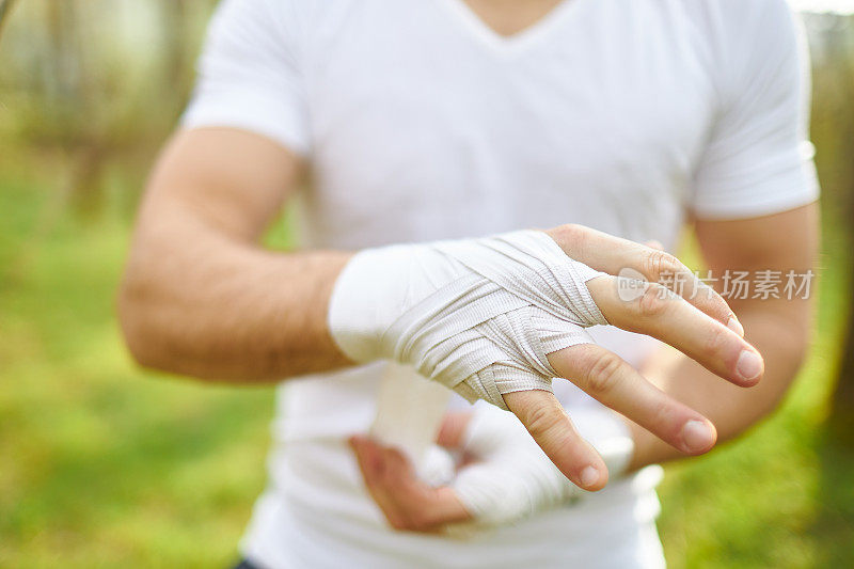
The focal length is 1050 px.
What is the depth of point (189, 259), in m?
0.676
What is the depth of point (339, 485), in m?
0.788
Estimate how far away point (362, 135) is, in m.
0.746
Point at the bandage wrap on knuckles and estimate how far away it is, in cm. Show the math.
Location: (465, 310)
Edge pixels: (331, 310), (600, 312)
Span in the image = √((600 − 331)² + (312 − 310)²) = 269 px
Actual span ≈ 13.5 cm
Depth = focal length × actual span / span in the image = 1050 × 13.5 / 269 = 52.7 cm
